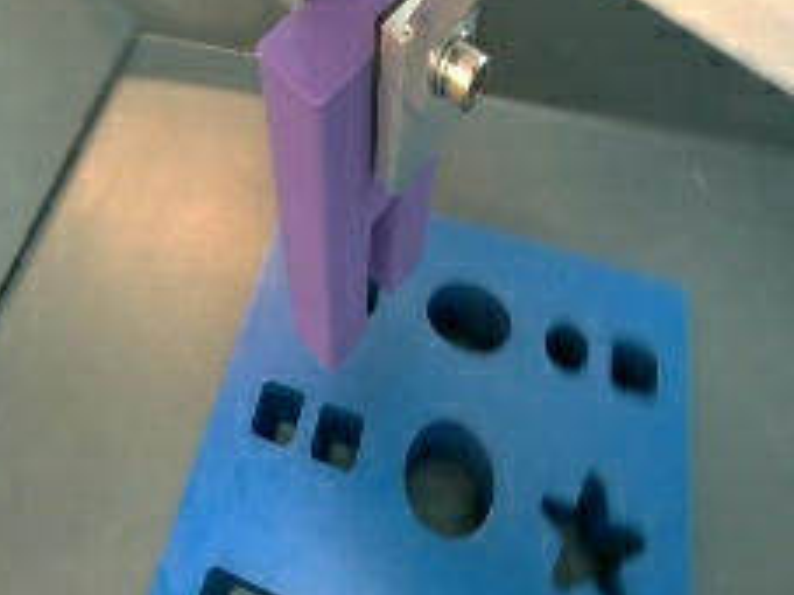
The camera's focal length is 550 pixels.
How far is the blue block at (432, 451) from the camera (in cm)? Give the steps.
True size ≈ 23.6 cm
Edge pixels: (201, 451), (687, 451)
Size in the image = 687 − 201 = 486 px
Distance = focal length × true size / size in the image = 550 × 23.6 / 486 = 26.7 cm
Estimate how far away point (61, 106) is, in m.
0.430
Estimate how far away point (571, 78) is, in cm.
39.6
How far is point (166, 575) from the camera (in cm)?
25.2
